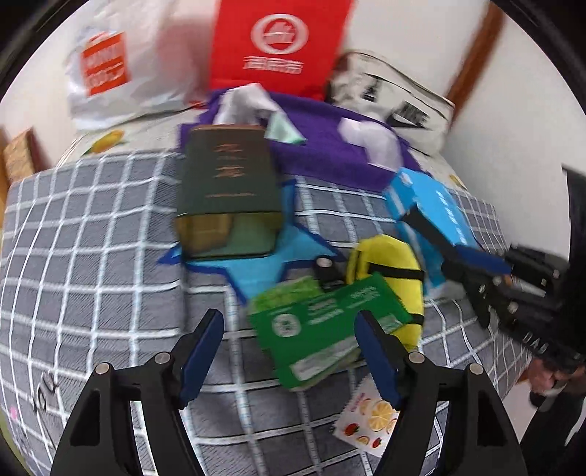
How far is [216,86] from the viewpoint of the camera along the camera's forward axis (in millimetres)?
317

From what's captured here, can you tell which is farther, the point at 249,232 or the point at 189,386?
the point at 249,232

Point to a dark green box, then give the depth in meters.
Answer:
(227,187), 0.148 meters

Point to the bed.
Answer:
(92, 238)

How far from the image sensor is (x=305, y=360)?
0.129 meters

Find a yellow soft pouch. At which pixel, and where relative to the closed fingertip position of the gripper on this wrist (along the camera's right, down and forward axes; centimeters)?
(388, 264), offset (9.3, -2.6, 6.5)

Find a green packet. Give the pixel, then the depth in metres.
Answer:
[322, 322], 0.151 metres

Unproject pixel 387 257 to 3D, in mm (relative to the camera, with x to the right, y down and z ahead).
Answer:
(92, 3, 197)

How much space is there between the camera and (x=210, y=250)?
0.175 meters

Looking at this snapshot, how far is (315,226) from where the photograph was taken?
0.229 meters

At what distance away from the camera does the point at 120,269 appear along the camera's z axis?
15.4 centimetres

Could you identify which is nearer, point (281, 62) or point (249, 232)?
point (249, 232)

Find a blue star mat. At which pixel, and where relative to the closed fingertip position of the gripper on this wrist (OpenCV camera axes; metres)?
(256, 267), offset (-0.027, -0.023, 0.061)

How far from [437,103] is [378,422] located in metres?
0.641

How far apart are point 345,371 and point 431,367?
4.12 inches

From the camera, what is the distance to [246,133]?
0.189 meters

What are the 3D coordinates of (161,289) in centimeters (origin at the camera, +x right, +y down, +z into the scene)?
(-10.1, 2.8, 15.6)

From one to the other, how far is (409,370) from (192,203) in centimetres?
14.9

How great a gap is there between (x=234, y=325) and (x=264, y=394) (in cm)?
5.6

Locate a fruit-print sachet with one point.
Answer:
(370, 425)

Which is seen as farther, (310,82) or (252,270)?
(310,82)

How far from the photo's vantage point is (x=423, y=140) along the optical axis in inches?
16.49

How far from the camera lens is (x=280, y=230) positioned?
0.171 metres
